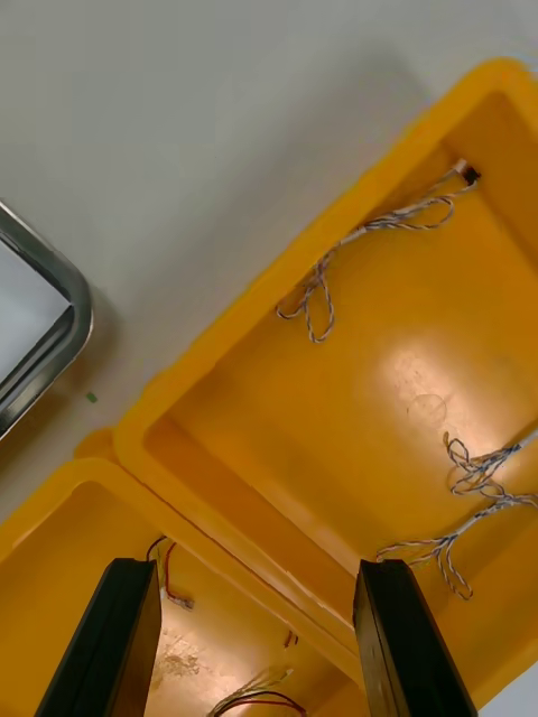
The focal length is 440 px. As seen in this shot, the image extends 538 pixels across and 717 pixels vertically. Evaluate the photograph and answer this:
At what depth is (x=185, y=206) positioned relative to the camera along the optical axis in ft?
0.939

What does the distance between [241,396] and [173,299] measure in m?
0.083

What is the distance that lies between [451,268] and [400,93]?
12.1cm

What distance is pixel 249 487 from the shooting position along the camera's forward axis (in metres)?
0.332

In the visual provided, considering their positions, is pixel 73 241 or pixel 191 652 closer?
pixel 73 241

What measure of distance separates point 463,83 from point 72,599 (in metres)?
0.428

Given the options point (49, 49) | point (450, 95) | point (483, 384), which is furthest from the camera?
point (483, 384)

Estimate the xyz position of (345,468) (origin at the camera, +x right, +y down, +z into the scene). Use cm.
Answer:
(6.6, 8.5, 34.0)

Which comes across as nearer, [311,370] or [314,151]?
[314,151]

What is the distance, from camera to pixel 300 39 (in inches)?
10.72

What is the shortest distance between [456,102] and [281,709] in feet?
1.564

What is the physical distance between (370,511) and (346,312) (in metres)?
0.162

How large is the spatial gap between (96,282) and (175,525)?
16.2 centimetres

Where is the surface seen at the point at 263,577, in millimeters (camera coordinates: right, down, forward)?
(3, 139, 279)

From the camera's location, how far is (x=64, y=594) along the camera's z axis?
0.335m

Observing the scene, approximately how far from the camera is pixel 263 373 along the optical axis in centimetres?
31.6

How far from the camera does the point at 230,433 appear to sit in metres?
0.323

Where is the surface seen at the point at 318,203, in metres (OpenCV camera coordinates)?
(0.040, -0.104, 0.296)

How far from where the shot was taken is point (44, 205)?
27.5 cm

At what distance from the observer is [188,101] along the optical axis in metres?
0.272

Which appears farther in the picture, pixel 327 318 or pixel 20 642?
pixel 20 642

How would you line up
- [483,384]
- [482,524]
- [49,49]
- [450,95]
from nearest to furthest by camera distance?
1. [450,95]
2. [49,49]
3. [483,384]
4. [482,524]

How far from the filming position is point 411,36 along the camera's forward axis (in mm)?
280
